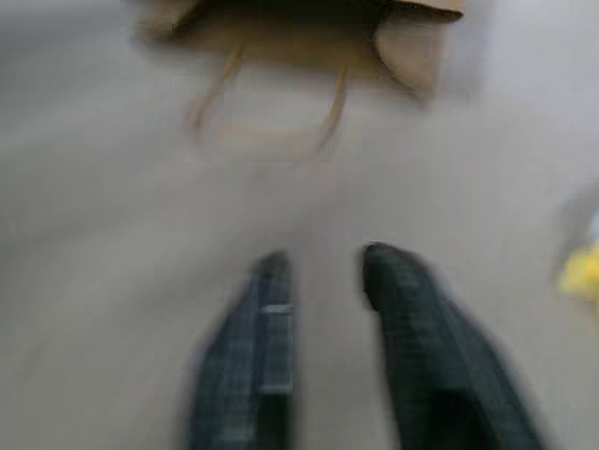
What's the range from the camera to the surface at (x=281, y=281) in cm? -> 8.0 centimetres
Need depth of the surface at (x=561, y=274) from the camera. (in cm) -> 18.2 centimetres
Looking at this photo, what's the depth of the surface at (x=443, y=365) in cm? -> 6.3 centimetres
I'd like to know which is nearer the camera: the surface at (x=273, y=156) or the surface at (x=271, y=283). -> the surface at (x=271, y=283)
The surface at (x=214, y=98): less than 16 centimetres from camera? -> nope
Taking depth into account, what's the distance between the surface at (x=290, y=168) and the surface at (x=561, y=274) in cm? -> 13.0 centimetres
